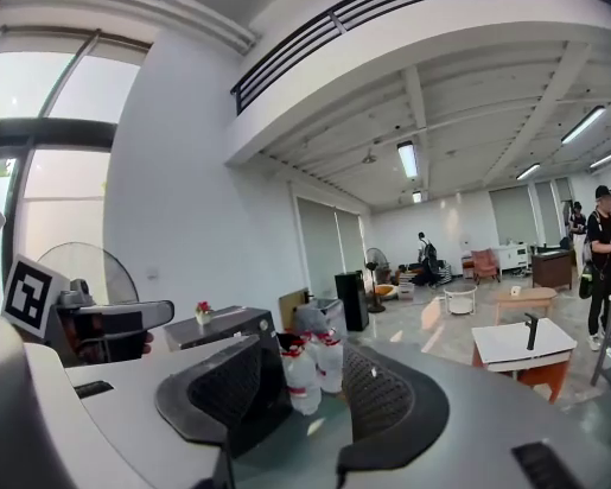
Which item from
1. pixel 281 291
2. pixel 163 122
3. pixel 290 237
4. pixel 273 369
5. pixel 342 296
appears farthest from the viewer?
pixel 342 296

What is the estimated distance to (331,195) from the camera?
3.907 m

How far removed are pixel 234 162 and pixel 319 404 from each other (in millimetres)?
2607

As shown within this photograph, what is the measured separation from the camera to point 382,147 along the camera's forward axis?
250.9 cm

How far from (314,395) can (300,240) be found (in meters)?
2.117

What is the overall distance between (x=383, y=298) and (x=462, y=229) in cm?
346.0

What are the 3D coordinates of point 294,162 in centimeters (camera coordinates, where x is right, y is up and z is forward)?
(-16.0, 130.5, 268.2)

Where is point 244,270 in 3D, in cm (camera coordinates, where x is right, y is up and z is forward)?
(-67.3, -28.4, 190.9)

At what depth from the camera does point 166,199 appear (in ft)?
4.347

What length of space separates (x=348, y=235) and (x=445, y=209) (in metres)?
3.428

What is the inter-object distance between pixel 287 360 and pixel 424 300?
4040 millimetres

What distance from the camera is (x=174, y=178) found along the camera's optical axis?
1.404 m

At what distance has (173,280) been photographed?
128.2 centimetres

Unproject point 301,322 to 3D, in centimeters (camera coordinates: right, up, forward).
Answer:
(-4.2, -105.2, 229.0)

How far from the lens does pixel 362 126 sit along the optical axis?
1.970 metres

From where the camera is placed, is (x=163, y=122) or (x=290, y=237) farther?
(x=290, y=237)

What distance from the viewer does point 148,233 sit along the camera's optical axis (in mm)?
1172

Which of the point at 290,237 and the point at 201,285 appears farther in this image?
the point at 290,237

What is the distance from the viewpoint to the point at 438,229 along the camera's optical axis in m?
5.054

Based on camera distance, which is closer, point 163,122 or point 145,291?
point 145,291

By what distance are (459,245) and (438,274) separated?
3.908 feet

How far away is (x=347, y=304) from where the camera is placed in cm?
310.7

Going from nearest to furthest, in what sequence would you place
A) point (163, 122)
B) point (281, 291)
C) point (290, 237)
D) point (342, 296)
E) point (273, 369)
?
point (273, 369), point (163, 122), point (281, 291), point (290, 237), point (342, 296)
